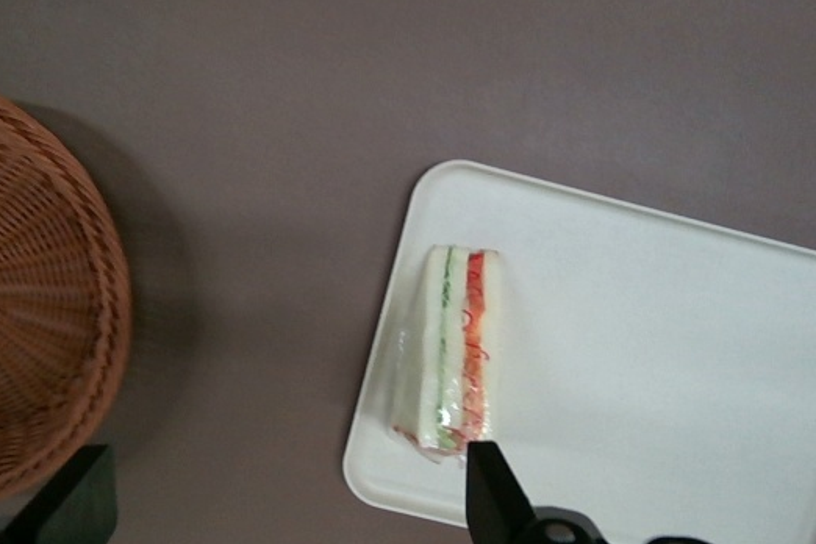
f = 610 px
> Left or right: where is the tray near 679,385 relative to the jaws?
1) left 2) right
2)
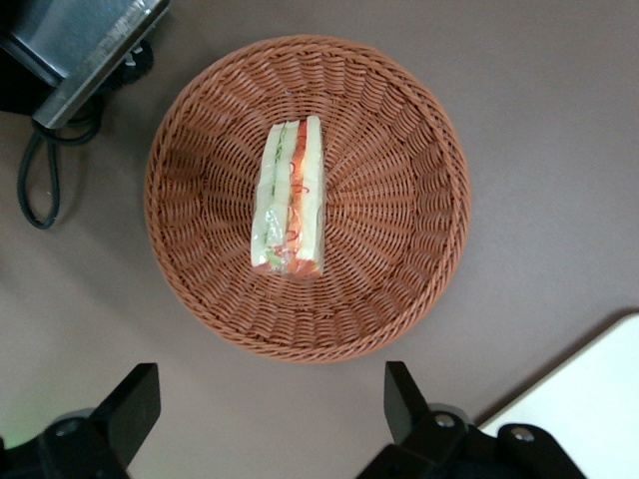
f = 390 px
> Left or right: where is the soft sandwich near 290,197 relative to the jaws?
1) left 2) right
1)
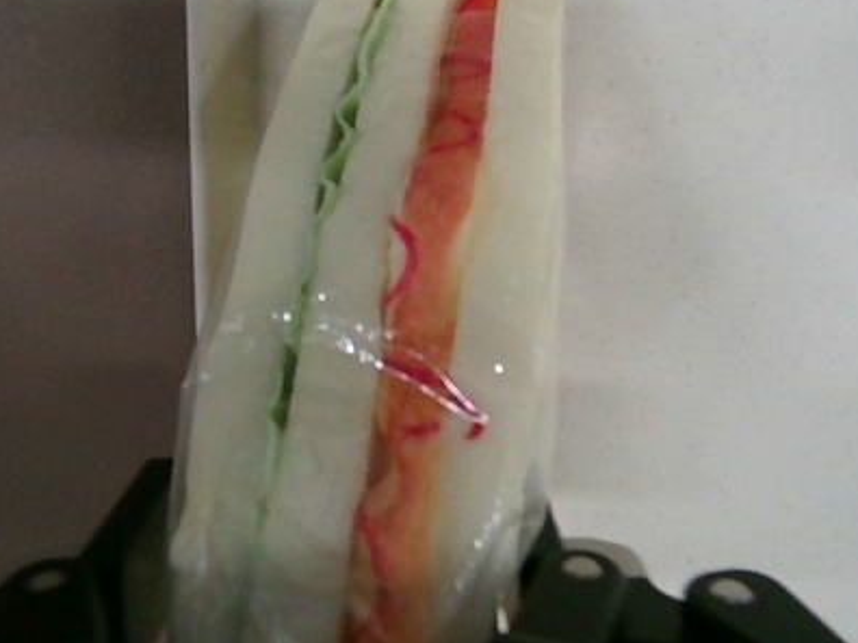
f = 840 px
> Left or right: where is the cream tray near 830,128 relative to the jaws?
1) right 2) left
1)
